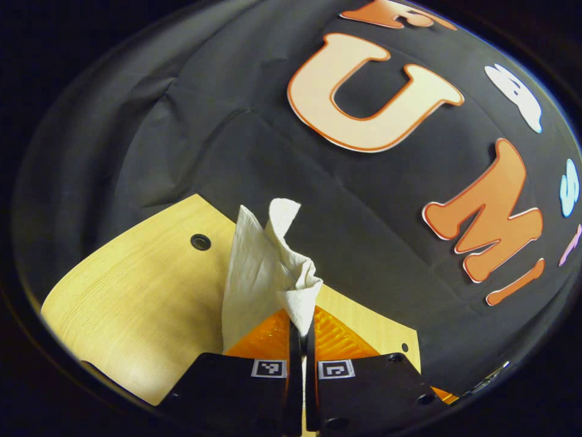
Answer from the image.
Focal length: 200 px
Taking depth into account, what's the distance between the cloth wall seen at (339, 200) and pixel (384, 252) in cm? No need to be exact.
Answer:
19 cm
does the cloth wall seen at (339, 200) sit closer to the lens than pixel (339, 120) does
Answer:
no
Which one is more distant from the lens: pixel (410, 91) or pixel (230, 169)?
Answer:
pixel (230, 169)
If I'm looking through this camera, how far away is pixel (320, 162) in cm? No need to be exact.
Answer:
38 cm
